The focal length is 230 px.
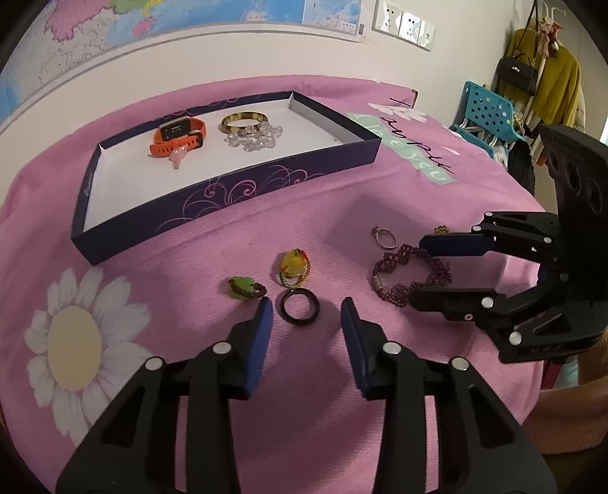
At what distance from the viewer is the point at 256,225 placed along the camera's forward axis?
6.62 inches

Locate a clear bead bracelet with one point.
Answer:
(255,136)

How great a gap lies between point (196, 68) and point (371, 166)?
1.068ft

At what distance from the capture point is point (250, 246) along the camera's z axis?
15.5 cm

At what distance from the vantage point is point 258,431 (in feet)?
0.28

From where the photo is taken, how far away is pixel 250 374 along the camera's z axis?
0.224 ft

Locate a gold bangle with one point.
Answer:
(242, 119)

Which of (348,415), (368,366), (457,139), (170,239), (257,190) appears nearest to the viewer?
(368,366)

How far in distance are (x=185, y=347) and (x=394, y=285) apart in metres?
0.13

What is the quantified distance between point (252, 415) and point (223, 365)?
4.7 centimetres

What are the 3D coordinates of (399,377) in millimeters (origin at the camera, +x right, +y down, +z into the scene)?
(30, 42, 61)

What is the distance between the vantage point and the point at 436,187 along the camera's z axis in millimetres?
235

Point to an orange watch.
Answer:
(178, 138)

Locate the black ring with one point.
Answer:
[300,306]

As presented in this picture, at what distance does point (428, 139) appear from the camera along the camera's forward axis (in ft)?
1.09

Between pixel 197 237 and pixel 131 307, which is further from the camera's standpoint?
pixel 197 237

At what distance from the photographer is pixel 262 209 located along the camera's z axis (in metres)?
0.18

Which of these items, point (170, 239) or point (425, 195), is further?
point (425, 195)

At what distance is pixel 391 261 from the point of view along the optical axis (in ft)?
0.53

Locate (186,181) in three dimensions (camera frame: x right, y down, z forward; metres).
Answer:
(-0.110, -0.059, 0.191)

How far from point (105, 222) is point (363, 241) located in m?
0.19

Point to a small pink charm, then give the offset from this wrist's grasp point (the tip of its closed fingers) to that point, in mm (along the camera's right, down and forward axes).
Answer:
[178,157], offset (-135, -128, 79)
